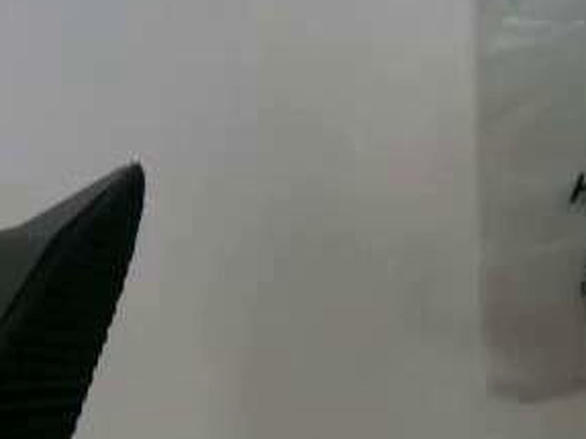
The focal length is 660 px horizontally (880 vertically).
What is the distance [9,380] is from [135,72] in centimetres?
32.6

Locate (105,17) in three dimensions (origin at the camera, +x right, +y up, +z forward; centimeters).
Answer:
(-10.7, 8.8, 39.2)

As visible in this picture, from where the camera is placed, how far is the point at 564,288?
1.460 ft

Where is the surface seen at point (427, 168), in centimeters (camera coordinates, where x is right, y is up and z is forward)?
(8.8, 2.5, 42.8)

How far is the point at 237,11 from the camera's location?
1.298ft

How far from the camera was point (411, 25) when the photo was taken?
1.328ft

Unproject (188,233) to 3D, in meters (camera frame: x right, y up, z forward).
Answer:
(-0.064, -0.007, 0.427)

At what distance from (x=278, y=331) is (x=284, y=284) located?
0.084 ft

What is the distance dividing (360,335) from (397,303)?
0.030 metres

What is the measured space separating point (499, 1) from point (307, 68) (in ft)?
0.403

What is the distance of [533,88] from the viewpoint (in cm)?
41.1

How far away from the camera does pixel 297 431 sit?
0.468 meters

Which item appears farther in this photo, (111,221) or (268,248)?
(268,248)

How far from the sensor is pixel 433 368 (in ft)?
1.524

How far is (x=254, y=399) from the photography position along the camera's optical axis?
458mm

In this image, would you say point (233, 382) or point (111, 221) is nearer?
point (111, 221)

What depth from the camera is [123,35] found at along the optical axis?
0.395m

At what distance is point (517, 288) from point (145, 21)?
0.275 metres

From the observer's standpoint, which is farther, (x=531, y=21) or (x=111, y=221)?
(x=531, y=21)

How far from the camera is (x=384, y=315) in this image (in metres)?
0.451

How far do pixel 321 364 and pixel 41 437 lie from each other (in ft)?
1.200
